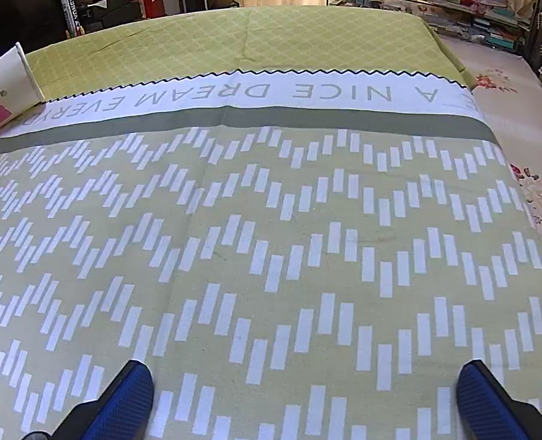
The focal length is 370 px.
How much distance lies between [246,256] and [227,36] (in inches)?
9.08

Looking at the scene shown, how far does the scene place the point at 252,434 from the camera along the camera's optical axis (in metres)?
0.096

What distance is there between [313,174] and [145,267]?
8.6 centimetres

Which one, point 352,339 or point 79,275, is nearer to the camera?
point 352,339

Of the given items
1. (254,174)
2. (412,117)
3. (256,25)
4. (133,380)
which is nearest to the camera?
(133,380)

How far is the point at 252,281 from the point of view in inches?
5.26

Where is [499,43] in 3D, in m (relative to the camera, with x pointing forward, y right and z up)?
(1.728, 1.334, 1.132)

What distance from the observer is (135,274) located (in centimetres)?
14.0

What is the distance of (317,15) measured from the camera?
29.5 cm

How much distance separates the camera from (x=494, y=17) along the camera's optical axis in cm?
171.7

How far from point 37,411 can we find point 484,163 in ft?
0.774

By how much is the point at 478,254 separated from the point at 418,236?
27 mm

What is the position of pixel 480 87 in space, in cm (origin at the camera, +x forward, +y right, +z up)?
(135.5, 89.9, 61.3)

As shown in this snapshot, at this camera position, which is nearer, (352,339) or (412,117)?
(352,339)

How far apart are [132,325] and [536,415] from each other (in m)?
0.133

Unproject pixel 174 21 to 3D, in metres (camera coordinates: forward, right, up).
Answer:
(0.317, -0.098, 0.197)

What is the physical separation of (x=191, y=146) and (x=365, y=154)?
0.302 feet

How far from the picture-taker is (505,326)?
0.363 feet

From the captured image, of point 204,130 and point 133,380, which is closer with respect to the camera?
point 133,380

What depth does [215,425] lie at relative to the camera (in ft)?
0.323

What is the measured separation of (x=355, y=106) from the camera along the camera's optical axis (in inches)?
8.32

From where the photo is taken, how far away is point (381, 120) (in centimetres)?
20.0

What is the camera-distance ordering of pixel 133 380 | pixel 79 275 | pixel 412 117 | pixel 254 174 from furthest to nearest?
pixel 412 117
pixel 254 174
pixel 79 275
pixel 133 380
